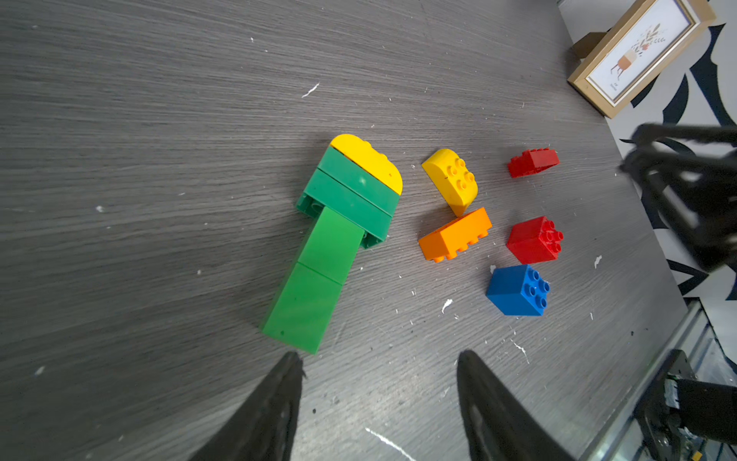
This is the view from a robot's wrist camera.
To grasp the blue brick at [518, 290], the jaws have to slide right.
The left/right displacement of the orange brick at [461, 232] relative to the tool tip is 7 centimeters to the right.
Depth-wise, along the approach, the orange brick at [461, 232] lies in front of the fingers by 13 centimeters.
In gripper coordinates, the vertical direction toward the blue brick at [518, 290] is down.
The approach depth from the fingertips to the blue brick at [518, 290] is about 12 centimeters.
